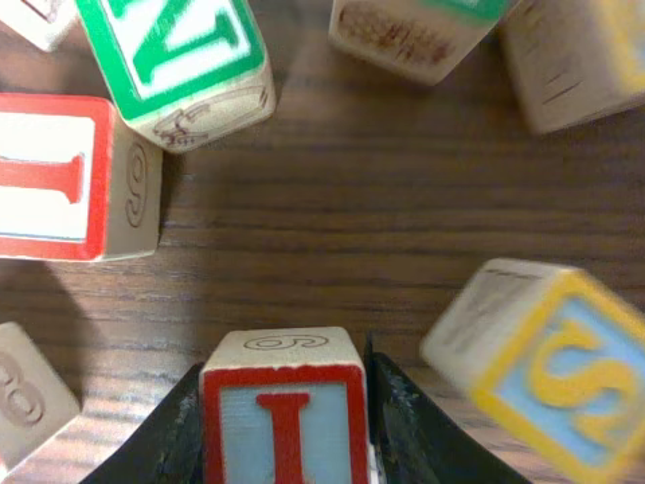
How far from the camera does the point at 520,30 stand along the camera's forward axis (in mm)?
101

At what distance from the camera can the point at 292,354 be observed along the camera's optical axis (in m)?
0.082

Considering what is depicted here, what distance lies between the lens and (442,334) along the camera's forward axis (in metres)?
0.102

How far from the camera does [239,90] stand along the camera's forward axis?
0.085 meters

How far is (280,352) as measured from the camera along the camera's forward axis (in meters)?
0.084

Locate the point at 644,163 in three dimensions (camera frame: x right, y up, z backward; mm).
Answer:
(77, 19, -113)

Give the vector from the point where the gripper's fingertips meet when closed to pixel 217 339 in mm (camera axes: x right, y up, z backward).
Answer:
(-17, 10, -13)

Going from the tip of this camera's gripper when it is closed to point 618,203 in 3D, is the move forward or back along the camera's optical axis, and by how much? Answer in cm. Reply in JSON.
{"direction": "forward", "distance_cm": 1.8}

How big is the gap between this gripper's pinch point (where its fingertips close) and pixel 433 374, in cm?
4.0

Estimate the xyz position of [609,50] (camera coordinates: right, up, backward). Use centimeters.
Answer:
(5.0, 3.4, -8.2)

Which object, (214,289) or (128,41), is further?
(214,289)

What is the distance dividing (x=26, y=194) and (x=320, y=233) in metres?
0.064

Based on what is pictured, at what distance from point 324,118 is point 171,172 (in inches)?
1.60

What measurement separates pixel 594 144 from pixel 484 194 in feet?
0.096

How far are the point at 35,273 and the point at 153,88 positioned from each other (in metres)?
0.062

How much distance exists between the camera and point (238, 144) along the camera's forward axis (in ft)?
0.353

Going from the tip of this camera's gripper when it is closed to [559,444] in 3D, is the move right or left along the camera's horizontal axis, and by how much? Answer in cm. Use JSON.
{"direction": "right", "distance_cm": 5.1}

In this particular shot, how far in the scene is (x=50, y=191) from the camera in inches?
3.00

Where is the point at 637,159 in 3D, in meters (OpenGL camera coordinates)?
(0.076, 0.020, -0.113)

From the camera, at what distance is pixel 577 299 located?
81 mm

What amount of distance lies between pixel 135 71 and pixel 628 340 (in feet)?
0.330

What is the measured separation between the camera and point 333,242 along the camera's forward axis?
109 mm

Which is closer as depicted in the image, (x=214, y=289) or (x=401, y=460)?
(x=401, y=460)

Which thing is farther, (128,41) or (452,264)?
(452,264)
